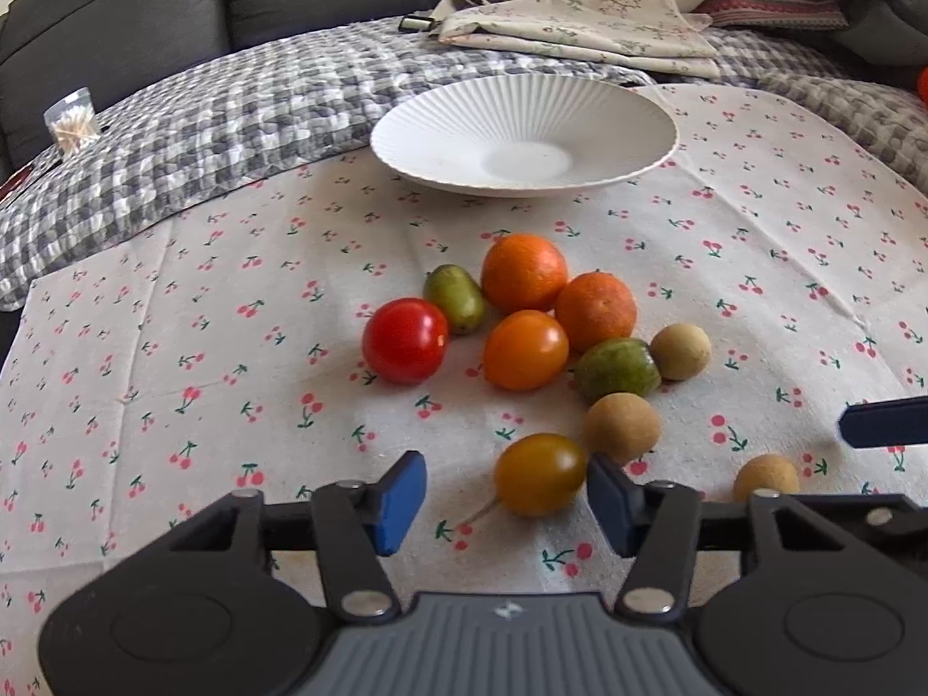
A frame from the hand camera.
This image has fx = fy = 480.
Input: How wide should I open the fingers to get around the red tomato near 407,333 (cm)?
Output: Approximately 3.6 centimetres
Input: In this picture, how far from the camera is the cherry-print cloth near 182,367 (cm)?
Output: Approximately 22.8 centimetres
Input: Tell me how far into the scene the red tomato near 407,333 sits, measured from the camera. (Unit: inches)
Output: Approximately 7.8 inches
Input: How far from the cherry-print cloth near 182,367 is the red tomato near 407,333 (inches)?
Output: Approximately 5.8 inches
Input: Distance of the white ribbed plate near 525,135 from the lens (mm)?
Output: Approximately 362 millimetres
